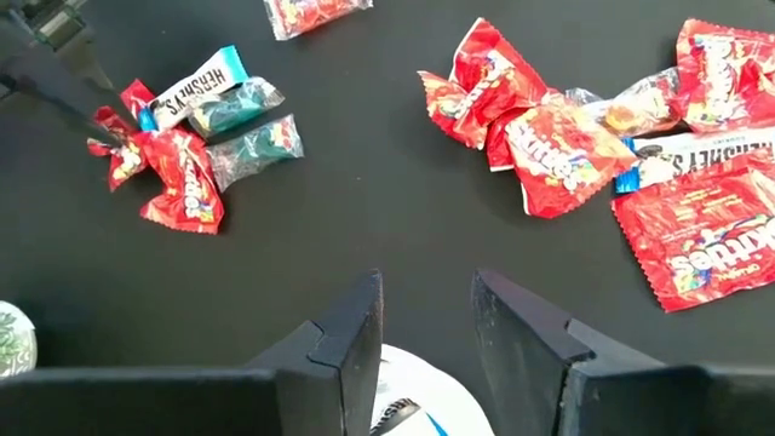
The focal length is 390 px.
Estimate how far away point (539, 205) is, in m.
0.25
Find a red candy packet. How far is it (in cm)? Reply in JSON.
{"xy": [698, 218], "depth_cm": 22.3}
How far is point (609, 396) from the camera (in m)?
0.05
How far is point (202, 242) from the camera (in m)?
0.30
